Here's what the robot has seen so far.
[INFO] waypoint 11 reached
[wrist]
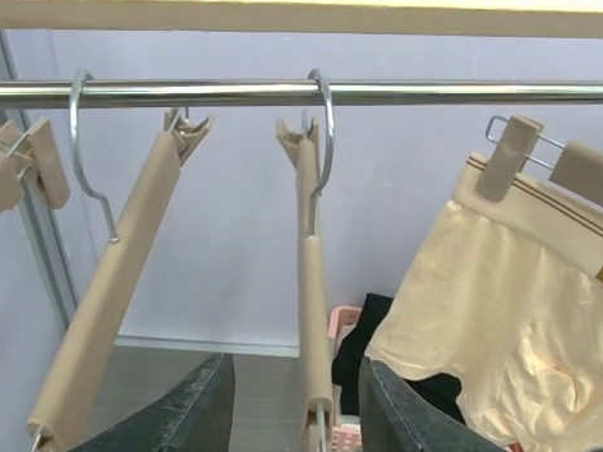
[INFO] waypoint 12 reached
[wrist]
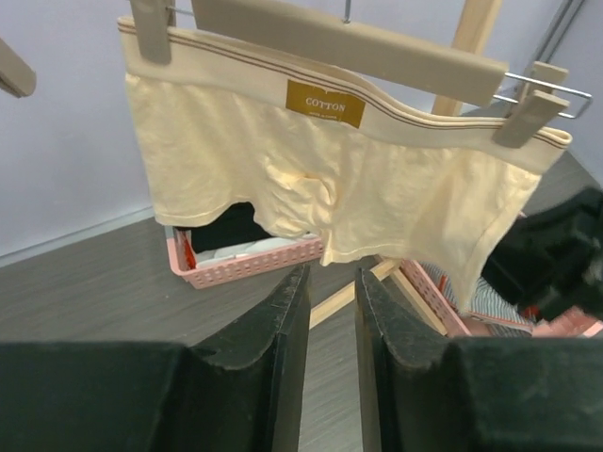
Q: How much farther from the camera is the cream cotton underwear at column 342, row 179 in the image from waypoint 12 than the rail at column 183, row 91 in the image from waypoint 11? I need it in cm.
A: 13.7 centimetres
